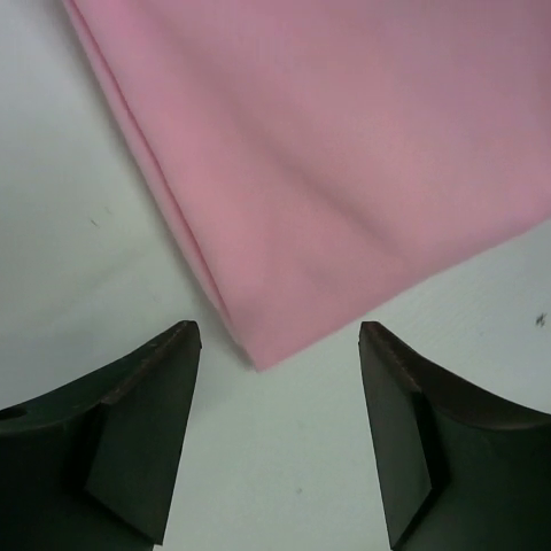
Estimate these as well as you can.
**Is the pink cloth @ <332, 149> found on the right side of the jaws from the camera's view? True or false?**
True

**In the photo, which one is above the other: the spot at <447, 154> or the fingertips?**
The spot at <447, 154>

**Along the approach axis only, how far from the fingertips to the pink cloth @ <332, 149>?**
9.9cm

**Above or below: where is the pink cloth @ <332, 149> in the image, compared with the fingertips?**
Above

